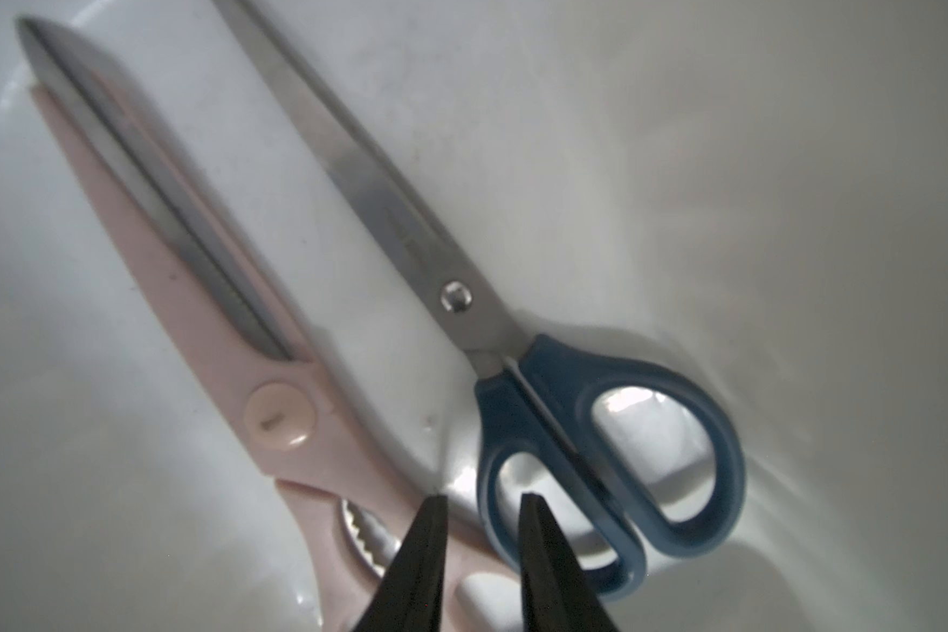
**Question:** What forward distance along the tool axis separates the fingertips from the dark blue scissors? Measure in millimetres. A rough figure will do.
**Answer:** 12 millimetres

**Question:** Please state the horizontal and vertical adjustment that aligns the gripper's axis with the dark blue scissors. Measure in millimetres. A rough figure will do.
**Answer:** right 14 millimetres, then up 30 millimetres

